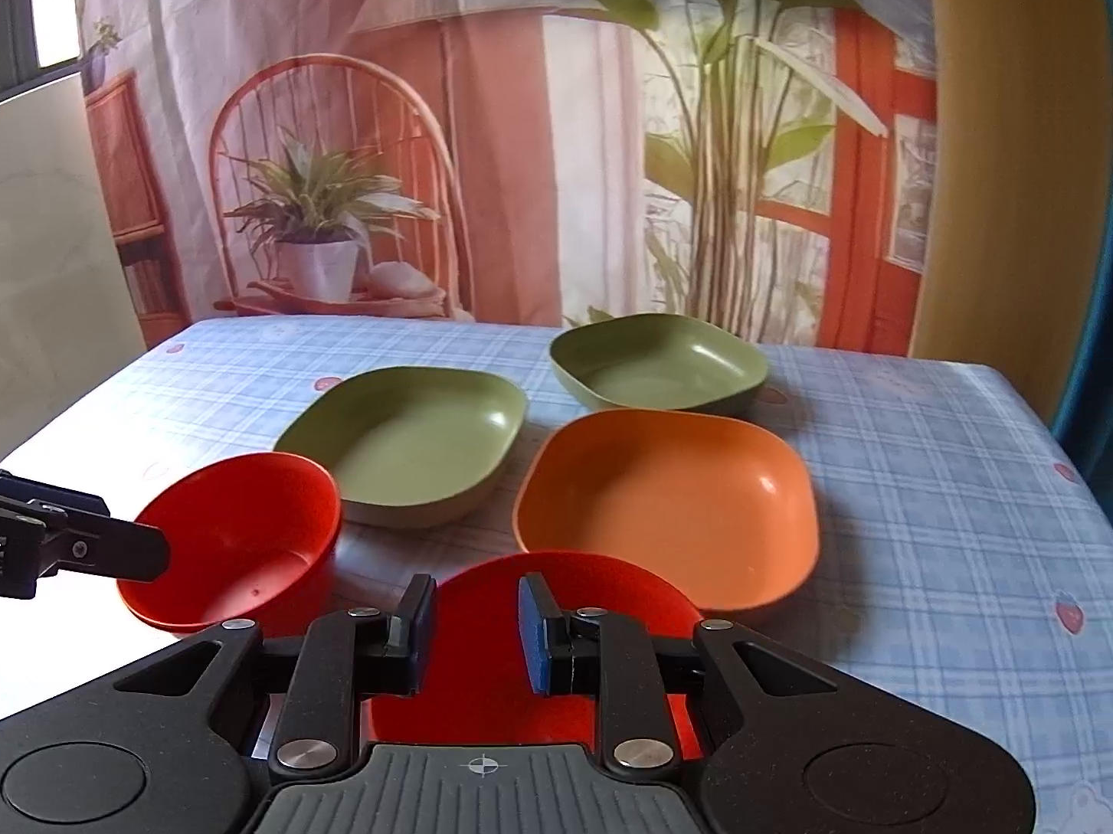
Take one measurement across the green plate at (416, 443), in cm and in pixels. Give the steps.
Physical size ≈ 15.1 cm
Edges: (275, 447), (511, 447)
Apparent size = 511 - 275 = 236 px
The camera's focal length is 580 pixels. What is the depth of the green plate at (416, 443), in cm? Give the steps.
Distance = focal length · physical size / apparent size = 580 · 15.1 / 236 = 37.1 cm
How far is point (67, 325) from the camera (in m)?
1.001
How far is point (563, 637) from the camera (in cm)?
9.7
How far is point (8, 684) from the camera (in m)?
0.249
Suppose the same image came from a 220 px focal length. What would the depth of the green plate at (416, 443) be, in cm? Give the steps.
Distance = focal length · physical size / apparent size = 220 · 15.1 / 236 = 14.1 cm
